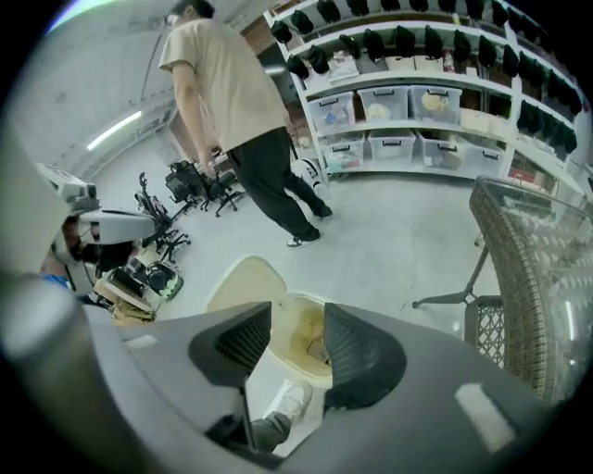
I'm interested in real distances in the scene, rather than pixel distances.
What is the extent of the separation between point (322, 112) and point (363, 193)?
2.778 ft

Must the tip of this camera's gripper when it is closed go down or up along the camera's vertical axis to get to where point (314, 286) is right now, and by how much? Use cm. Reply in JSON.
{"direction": "down", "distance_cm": 26.6}

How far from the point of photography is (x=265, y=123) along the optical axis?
18.50 inches

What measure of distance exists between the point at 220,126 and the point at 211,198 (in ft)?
5.999

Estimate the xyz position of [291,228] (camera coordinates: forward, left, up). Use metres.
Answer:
(0.907, 0.057, 0.045)

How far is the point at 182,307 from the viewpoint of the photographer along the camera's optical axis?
1046 millimetres

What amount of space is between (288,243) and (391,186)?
112.8cm

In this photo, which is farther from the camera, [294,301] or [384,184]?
[384,184]

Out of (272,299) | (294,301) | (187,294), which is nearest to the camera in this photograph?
(272,299)

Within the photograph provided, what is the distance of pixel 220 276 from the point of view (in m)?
1.170

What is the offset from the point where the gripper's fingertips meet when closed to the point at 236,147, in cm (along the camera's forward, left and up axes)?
(39.0, 25.8, 41.9)

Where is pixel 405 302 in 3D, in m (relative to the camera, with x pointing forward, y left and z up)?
(0.577, -0.543, -0.348)

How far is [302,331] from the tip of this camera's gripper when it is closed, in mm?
578

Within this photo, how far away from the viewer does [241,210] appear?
6.230 ft

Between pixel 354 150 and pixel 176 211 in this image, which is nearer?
pixel 354 150

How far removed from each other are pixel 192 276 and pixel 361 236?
176.9 centimetres

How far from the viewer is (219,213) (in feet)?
7.118

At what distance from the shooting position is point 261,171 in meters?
0.598

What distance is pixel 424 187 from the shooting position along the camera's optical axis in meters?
1.021

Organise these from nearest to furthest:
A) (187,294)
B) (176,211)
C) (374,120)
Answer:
(374,120) → (187,294) → (176,211)

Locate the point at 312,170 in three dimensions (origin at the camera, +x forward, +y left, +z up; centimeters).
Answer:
(129.9, -12.4, 63.5)

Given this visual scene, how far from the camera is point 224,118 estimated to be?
41.7cm

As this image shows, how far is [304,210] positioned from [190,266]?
5.116 ft

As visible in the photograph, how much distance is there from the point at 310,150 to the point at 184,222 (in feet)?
10.455

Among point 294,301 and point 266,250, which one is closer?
point 294,301

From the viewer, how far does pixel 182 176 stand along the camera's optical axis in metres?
1.600

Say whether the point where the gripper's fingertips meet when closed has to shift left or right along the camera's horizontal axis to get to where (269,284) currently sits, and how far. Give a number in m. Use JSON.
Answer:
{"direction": "left", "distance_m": 0.072}
